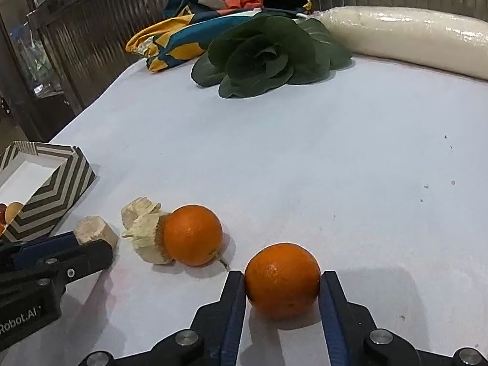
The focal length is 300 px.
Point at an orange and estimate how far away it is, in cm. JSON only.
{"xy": [283, 275], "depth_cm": 11.4}
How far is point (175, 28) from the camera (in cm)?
39.5
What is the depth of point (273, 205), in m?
0.181
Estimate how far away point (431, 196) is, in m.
0.165
